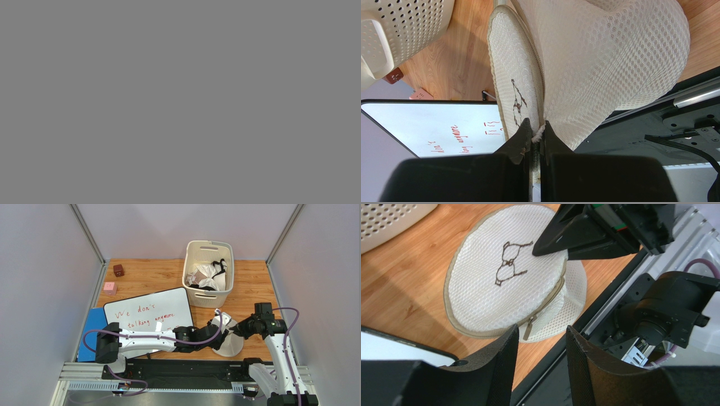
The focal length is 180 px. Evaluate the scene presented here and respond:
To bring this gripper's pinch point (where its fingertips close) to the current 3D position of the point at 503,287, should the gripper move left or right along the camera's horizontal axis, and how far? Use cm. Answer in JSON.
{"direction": "left", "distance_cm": 3.7}

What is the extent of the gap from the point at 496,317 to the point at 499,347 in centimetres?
6.5

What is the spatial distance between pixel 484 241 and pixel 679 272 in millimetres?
241

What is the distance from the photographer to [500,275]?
18.2cm

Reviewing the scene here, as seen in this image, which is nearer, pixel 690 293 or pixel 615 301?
pixel 690 293

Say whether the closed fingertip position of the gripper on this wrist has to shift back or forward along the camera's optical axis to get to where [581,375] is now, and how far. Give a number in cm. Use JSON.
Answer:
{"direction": "back", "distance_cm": 6.6}

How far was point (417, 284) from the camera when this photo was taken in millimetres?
287

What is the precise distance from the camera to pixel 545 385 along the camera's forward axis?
0.30 m

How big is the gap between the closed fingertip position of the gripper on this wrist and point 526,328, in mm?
16

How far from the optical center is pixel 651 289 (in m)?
0.24

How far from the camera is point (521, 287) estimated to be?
16.5 centimetres

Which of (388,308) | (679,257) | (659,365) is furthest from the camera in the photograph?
(679,257)

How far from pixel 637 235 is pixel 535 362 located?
24.8cm

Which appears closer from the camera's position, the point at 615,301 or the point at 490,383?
the point at 490,383

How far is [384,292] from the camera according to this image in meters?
0.28

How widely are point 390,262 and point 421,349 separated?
0.16 metres

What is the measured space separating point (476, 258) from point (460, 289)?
4.0cm

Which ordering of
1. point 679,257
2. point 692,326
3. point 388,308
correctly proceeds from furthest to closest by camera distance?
1. point 679,257
2. point 388,308
3. point 692,326

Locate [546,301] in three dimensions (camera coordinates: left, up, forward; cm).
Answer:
(-0.3, 0.4, 15.1)

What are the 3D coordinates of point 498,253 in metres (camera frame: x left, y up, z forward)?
(0.048, 0.058, 0.197)

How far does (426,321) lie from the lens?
11.15 inches

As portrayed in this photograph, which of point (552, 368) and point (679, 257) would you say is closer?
point (552, 368)

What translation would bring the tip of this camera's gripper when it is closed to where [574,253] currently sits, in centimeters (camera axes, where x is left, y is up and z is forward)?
(-2.8, 6.5, 0.7)

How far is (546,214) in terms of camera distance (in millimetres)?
196

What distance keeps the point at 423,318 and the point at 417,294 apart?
0.04 meters

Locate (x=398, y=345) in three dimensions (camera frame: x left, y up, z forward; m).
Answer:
(0.167, -0.045, 0.208)

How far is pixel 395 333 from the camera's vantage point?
0.27 meters
